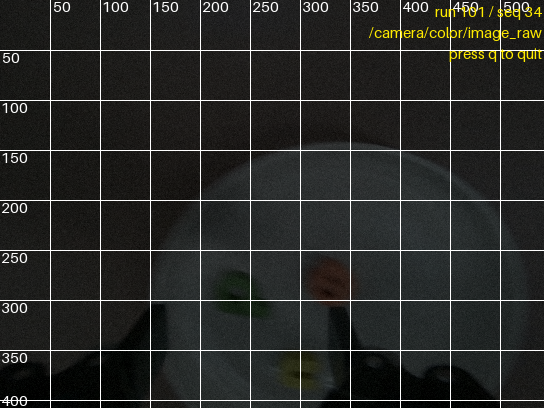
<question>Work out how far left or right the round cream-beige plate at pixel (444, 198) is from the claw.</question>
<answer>Right: 10.0 centimeters</answer>
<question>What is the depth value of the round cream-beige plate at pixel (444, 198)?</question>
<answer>19.1 centimeters</answer>
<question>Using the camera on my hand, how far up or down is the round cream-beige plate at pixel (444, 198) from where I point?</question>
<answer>Up: 5.1 centimeters</answer>
